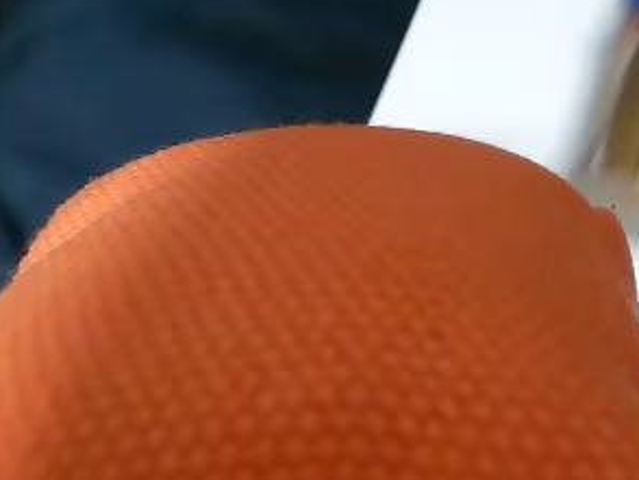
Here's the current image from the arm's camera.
Query: From where this photo was taken, how far away is point <437, 31>? Answer in a sentence.
Result: From the viewpoint of this photo, point <437, 31> is 29.6 cm away.
Query: Give me the range from the camera to point <316, 85>. Answer in a sentence.
Result: The depth of point <316, 85> is 36.8 cm.
Query: Range to point <253, 79>? Answer in a sentence.
Result: Point <253, 79> has a depth from the camera of 37.6 cm.
Query: For my depth test, please say which of point <572, 135> and point <111, 155> is the farther object. Answer in a sentence.
Result: Measured from the camera, the farther of point <572, 135> and point <111, 155> is point <111, 155>.
Query: How far off is point <437, 31> from point <253, 79>? Answer in a sentence.
Result: Point <253, 79> and point <437, 31> are 11.3 cm apart.
Query: In the actual world, point <316, 85> is how far from point <218, 81>? Answer in a sentence.
Result: Point <218, 81> lies at a distance from point <316, 85> of about 4.9 cm.
Query: I'd like the distance from the camera to point <237, 18>. Answer in a sentence.
Result: The distance from the camera to point <237, 18> is 38.5 cm.
